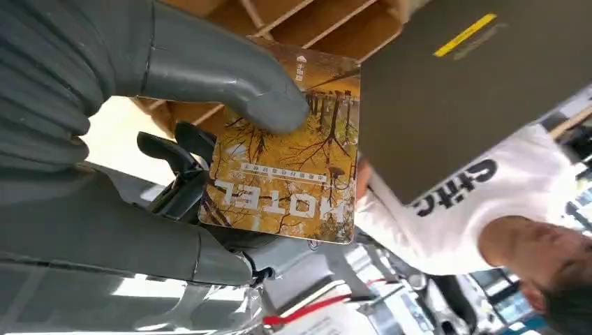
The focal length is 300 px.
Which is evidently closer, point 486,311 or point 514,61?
point 514,61

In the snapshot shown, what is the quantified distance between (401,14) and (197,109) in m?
0.175

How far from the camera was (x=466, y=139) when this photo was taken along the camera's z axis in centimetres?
27.7

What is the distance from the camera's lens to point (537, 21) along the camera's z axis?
30.6 centimetres

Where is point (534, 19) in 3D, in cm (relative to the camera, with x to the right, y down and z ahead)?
(24.5, -15.5, 30.8)

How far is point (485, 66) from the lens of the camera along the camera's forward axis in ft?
1.016

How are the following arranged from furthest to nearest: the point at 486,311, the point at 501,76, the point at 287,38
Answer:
the point at 486,311 > the point at 501,76 > the point at 287,38

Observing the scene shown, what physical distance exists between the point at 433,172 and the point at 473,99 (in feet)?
0.290

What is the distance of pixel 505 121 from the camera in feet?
0.875

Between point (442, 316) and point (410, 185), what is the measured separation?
1.504 meters

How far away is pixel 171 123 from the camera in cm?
22.6

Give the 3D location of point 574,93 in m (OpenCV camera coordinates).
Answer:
(0.229, -0.063, 0.247)

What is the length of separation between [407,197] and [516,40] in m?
0.203

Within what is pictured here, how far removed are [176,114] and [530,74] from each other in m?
0.316

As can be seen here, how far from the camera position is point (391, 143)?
32.1cm

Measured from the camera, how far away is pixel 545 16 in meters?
0.303

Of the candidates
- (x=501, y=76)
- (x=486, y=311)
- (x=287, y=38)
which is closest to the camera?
(x=287, y=38)

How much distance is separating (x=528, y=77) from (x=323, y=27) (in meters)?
0.204

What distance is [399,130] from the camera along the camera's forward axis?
325mm

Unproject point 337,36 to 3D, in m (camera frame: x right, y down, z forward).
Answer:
(0.034, -0.112, 0.253)

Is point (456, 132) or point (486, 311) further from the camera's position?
point (486, 311)

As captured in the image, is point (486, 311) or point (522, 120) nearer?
point (522, 120)

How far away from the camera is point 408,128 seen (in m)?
0.320
